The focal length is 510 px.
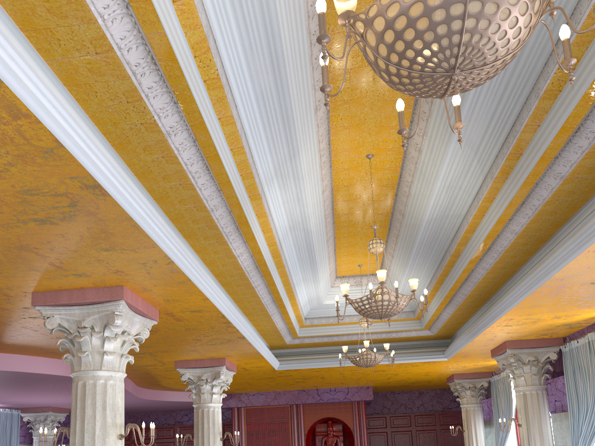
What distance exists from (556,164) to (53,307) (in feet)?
17.3

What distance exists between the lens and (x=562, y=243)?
5.71 meters

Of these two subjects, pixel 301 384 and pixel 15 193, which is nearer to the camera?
pixel 15 193

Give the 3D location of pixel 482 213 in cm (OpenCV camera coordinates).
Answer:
(222, -10, 632)

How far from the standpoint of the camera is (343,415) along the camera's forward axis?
15758mm

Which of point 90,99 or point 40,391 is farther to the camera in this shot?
point 40,391

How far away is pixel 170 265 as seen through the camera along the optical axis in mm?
5002

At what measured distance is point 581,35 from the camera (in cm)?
388

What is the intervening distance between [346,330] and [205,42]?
27.7ft

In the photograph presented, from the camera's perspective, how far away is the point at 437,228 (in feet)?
24.7

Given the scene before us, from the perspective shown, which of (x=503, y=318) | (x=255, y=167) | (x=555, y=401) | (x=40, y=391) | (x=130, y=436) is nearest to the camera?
(x=255, y=167)

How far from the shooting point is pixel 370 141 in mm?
6434

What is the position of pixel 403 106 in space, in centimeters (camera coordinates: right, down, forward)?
(53, -55, 276)

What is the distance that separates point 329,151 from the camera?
6531 millimetres

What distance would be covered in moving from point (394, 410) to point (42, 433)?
1176cm

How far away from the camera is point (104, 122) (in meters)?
3.94

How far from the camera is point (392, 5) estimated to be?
2121 mm

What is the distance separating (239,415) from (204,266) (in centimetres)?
1100

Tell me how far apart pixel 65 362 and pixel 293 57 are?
408 centimetres

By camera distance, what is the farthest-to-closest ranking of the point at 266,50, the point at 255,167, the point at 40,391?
the point at 40,391 → the point at 255,167 → the point at 266,50

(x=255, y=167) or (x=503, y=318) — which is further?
(x=503, y=318)

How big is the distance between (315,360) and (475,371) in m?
4.93

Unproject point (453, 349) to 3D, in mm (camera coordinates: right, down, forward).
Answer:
(3330, 2618, 10506)
